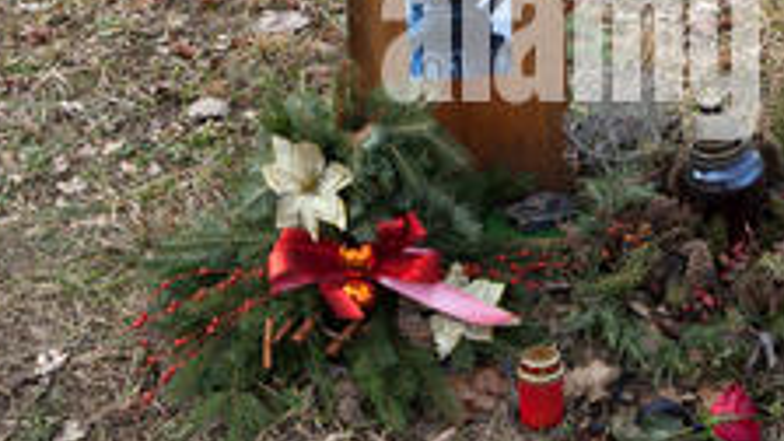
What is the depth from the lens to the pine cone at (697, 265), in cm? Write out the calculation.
Edge pixels: (697, 239), (699, 291)
True size across the line of sight ≈ 12.9 cm
Size in the image = √((699 − 697)² + (291 − 239)²) = 52 px
Focal length ≈ 1330 px
Distance from the camera = focal length × true size / size in the image = 1330 × 12.9 / 52 = 329.9 cm
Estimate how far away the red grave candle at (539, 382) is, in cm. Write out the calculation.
Edge pixels: (540, 344), (539, 431)
True size across the line of sight ≈ 20.0 cm
Size in the image = √((540 − 539)² + (431 − 344)²) = 87 px
Distance from the camera = focal length × true size / size in the image = 1330 × 20.0 / 87 = 305.7 cm
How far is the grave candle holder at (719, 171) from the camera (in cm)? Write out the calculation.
Edge pixels: (725, 110), (725, 217)
True size across the line of sight ≈ 27.4 cm
Size in the image = 217 − 110 = 107 px
Distance from the camera = focal length × true size / size in the image = 1330 × 27.4 / 107 = 340.6 cm
